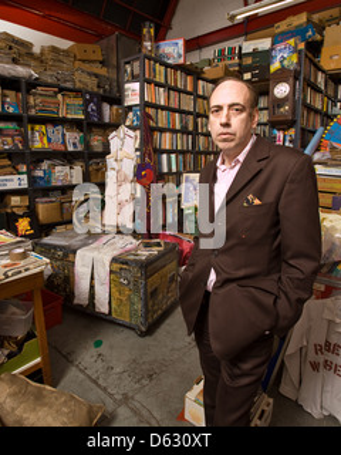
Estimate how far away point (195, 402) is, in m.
1.440
